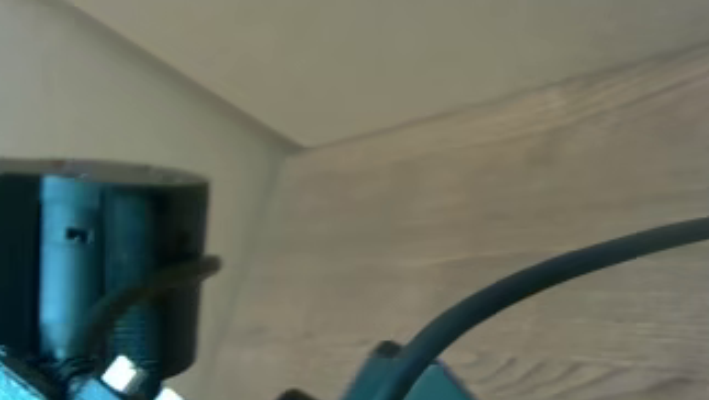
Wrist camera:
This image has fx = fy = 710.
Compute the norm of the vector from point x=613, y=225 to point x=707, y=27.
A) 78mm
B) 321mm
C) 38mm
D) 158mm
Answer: D
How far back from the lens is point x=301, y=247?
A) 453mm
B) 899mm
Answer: B
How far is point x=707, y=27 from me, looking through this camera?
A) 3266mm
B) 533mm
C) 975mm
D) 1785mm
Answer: B
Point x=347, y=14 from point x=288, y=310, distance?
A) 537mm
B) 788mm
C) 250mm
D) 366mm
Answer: D
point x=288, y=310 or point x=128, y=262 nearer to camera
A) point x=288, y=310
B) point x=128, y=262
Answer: B
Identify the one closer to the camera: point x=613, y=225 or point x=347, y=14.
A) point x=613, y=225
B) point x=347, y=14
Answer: A
